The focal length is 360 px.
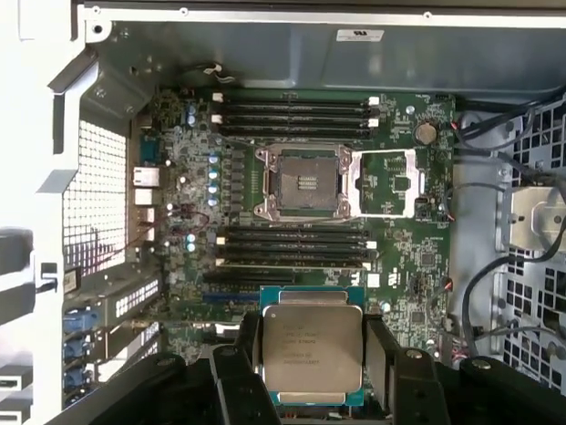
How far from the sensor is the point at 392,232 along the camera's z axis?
35.8 centimetres

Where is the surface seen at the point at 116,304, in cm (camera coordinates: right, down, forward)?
(-12.5, 6.8, 26.7)

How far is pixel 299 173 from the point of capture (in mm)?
354

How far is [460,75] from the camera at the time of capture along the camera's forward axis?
311 mm

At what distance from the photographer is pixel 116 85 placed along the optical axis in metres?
0.25

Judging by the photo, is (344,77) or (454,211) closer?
(344,77)

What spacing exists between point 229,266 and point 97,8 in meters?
0.23

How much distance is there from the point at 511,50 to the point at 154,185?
0.995 feet

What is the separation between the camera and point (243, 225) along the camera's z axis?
35.4cm

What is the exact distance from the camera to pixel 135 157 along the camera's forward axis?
332mm

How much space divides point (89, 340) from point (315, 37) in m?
0.26

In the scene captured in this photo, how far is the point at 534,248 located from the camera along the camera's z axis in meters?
0.27

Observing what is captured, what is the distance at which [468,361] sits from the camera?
10.9 cm

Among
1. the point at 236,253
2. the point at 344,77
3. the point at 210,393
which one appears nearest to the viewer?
the point at 210,393

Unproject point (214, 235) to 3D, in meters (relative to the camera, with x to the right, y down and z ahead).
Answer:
(-0.067, 0.023, 0.352)

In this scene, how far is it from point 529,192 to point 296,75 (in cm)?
21.4

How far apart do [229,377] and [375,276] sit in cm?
28.6

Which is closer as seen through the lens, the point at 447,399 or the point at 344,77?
the point at 447,399

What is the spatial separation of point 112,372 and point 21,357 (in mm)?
196

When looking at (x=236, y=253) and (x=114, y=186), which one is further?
(x=236, y=253)

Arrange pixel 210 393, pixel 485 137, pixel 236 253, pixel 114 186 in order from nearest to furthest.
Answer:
pixel 210 393
pixel 114 186
pixel 236 253
pixel 485 137

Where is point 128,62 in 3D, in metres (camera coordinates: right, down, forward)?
(-0.111, -0.107, 0.257)

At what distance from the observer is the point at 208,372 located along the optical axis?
0.10 meters
